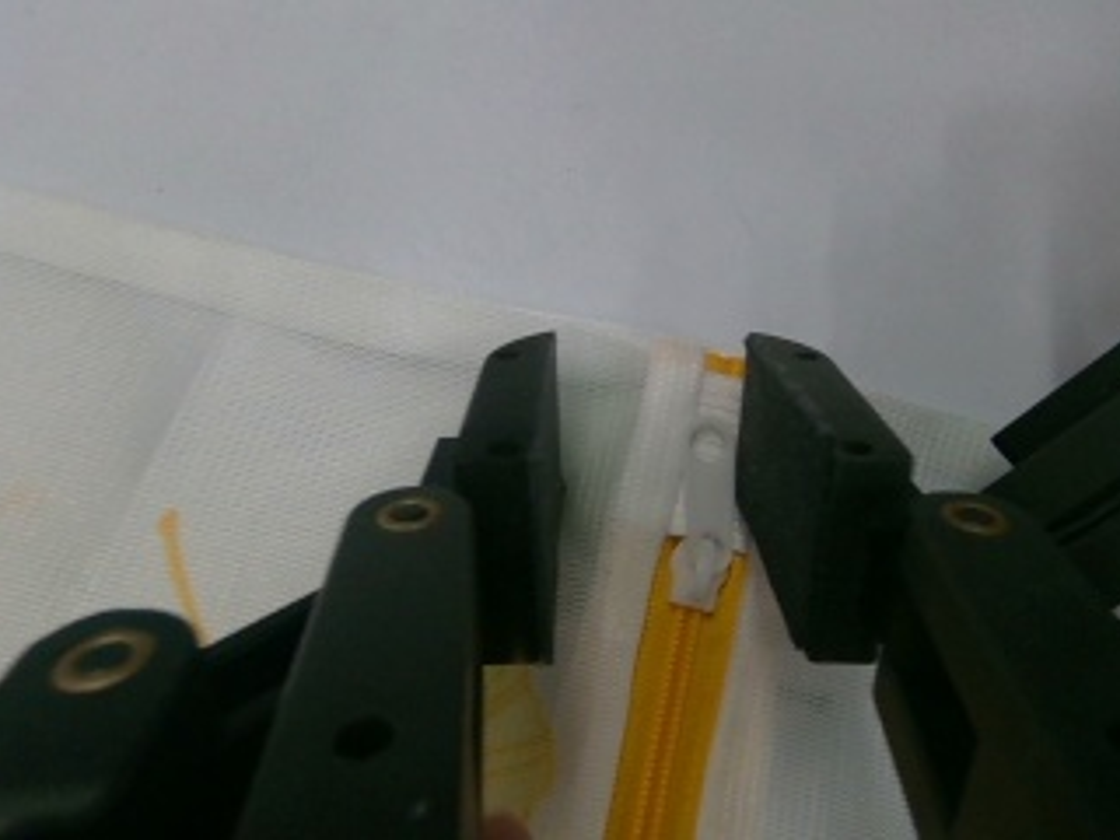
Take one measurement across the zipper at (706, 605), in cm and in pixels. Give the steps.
Real size: about 1.2 cm
Opposite edges: (653, 594), (738, 612)
Size in pixels = sqrt((738 - 653)^2 + (612 - 594)^2) = 87 px
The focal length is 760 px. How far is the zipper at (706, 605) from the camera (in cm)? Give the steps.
Depth = focal length * real size / size in pixels = 760 * 1.2 / 87 = 10.5 cm
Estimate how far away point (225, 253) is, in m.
0.115
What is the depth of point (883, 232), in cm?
13.0
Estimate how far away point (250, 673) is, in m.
0.064
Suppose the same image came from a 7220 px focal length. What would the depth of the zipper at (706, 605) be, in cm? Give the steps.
Depth = focal length * real size / size in pixels = 7220 * 1.2 / 87 = 99.6 cm
